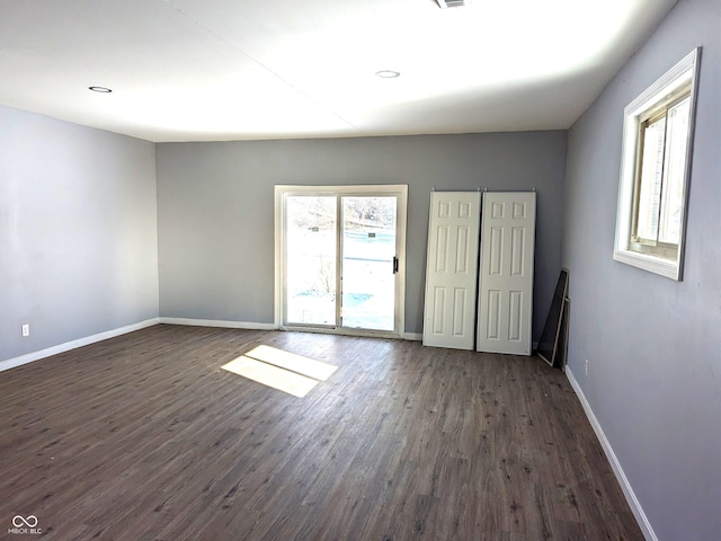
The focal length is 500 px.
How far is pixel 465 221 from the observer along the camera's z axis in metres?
5.77

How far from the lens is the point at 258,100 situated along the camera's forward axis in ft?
14.2

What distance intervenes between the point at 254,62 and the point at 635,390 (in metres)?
3.00

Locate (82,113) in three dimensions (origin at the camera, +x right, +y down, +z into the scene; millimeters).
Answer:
(-2739, -1550, 4895)

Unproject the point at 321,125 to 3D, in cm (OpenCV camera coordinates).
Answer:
(-43, -159, 546)

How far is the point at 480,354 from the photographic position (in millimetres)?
5594

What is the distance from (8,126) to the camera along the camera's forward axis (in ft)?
15.4

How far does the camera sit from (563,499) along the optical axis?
8.60 feet

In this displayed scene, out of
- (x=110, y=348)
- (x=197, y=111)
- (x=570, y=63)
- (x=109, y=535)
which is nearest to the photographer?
(x=109, y=535)

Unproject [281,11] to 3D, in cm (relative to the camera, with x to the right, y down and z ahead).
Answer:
(-39, -128, 246)

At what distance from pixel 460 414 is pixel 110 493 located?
7.86ft

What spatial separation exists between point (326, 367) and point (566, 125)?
3.59 metres

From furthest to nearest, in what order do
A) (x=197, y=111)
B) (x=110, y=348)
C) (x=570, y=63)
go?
(x=110, y=348) → (x=197, y=111) → (x=570, y=63)

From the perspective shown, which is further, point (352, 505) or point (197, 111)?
point (197, 111)

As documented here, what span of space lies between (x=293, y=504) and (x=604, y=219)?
281 centimetres

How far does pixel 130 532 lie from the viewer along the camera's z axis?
2.31m

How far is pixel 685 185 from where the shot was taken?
79.7 inches

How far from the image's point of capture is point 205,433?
11.2 feet

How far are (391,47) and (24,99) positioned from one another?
3462 millimetres

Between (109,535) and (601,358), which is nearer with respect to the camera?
(109,535)

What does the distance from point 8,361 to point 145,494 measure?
10.2 feet

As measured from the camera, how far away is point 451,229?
580 centimetres

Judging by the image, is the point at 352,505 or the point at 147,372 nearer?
the point at 352,505
